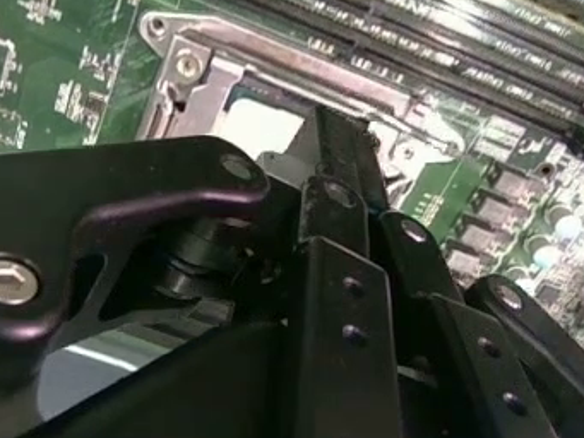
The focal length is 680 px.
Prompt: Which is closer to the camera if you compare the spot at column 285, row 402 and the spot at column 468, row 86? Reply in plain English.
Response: Looking at the spot at column 285, row 402 and the spot at column 468, row 86, the camera sits closer to the spot at column 285, row 402.

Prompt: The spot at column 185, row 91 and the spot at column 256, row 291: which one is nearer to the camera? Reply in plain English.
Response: Checking the spot at column 185, row 91 against the spot at column 256, row 291, the one with less depth is the spot at column 256, row 291.

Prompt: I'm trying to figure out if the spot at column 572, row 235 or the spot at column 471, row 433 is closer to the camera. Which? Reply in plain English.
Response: Of the spot at column 572, row 235 and the spot at column 471, row 433, the camera is closer to the spot at column 471, row 433.

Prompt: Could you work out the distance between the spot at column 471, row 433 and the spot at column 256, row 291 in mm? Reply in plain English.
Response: The estimated distance from the spot at column 256, row 291 to the spot at column 471, row 433 is 43 mm.

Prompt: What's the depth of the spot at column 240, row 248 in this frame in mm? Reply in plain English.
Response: The distance between the lens and the spot at column 240, row 248 is 114 mm.

